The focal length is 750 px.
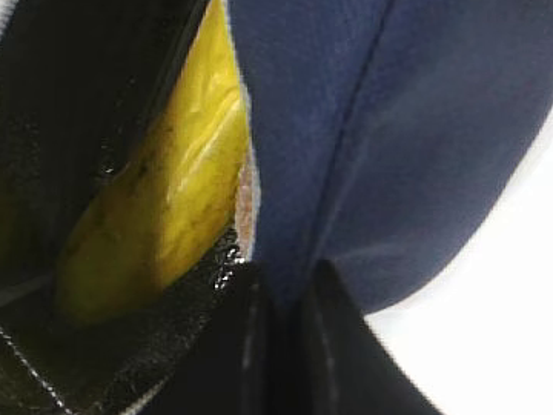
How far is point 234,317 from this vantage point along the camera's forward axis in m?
0.099

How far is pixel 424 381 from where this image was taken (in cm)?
31.4

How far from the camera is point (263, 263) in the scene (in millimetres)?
115

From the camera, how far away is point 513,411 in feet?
0.992

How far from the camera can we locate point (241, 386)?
0.084m

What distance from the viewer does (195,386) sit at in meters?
0.084

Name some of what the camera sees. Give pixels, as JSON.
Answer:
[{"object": "yellow banana", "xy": [163, 202]}]

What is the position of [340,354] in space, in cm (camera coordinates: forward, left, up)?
(9.0, -0.8, -1.7)

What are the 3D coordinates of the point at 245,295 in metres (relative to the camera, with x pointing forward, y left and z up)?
(0.105, 0.004, -0.012)

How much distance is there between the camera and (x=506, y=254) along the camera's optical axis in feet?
0.972

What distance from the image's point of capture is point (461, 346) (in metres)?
0.307
